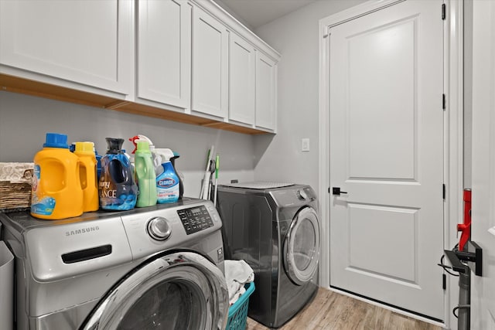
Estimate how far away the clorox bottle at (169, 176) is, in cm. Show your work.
Endpoints: (166, 148), (169, 203)
Real size: about 28.4 cm
Size in the image = sqrt((169 - 166)^2 + (203 - 148)^2) = 55 px
Focal length: about 250 px
Distance from the camera = focal length * real size / size in the image = 250 * 28.4 / 55 = 129.1 cm
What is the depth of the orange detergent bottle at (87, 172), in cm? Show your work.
Endpoints: (82, 141), (93, 211)
Real size: about 29.0 cm
Size in the image = sqrt((93 - 82)^2 + (211 - 141)^2) = 71 px
Distance from the camera = focal length * real size / size in the image = 250 * 29.0 / 71 = 102.1 cm
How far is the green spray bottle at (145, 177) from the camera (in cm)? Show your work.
Endpoints: (143, 139), (146, 207)
Real size: about 32.2 cm
Size in the image = sqrt((146 - 143)^2 + (207 - 139)^2) = 68 px
Distance from the camera = focal length * real size / size in the image = 250 * 32.2 / 68 = 118.4 cm
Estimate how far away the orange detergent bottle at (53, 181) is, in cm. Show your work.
Endpoints: (55, 132), (55, 219)
Real size: about 31.8 cm
Size in the image = 219 - 132 = 87 px
Distance from the camera = focal length * real size / size in the image = 250 * 31.8 / 87 = 91.4 cm
